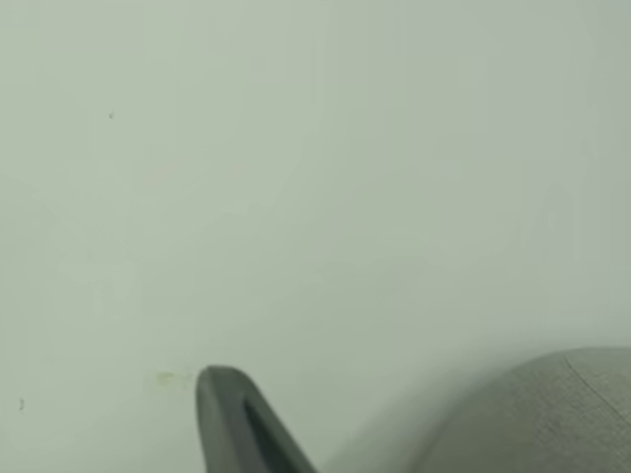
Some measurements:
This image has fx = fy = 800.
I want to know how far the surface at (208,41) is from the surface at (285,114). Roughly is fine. Approximately 3 inches.
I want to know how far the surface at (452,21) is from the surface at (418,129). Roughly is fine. Approximately 3 inches.
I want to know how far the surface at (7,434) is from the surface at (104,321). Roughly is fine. Approximately 6 inches.
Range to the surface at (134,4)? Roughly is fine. Approximately 21 inches.
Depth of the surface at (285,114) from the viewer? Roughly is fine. Approximately 24 inches.
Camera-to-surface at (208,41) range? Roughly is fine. Approximately 22 inches.
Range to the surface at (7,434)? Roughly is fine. Approximately 25 inches.
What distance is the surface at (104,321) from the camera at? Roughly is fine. Approximately 25 inches.
